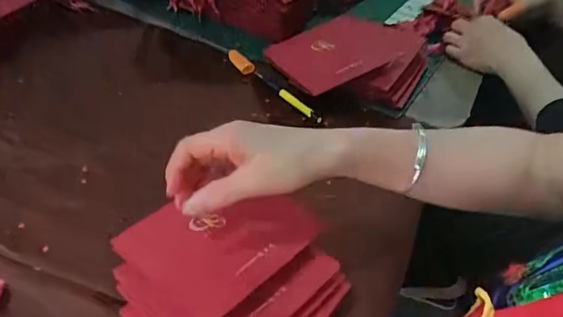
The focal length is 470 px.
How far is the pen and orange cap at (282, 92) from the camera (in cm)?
64.0
